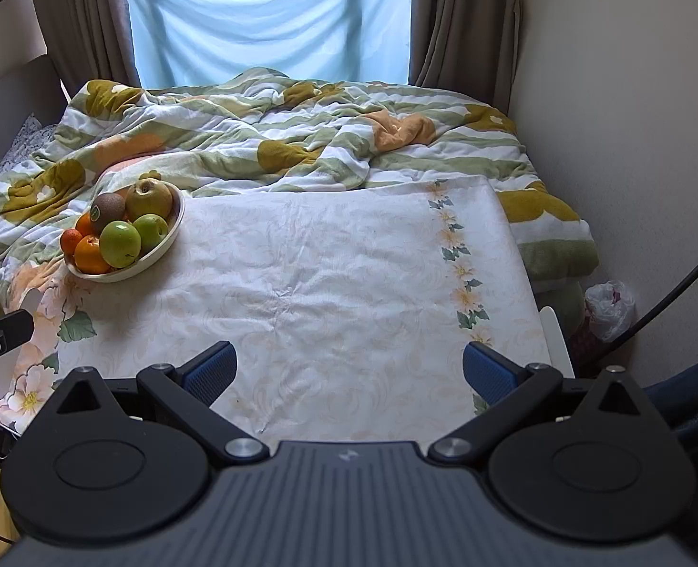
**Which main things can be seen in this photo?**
Fruit, bowl, tablecloth, bed, bedding, curtains, plastic bag, gripper

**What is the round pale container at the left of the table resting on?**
A floral tablecloth

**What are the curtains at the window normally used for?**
They are used to block light and give privacy.

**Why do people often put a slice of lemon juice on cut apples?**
The acid in lemon juice slows the apples from turning brown.

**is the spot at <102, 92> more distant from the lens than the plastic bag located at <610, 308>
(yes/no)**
Yes.

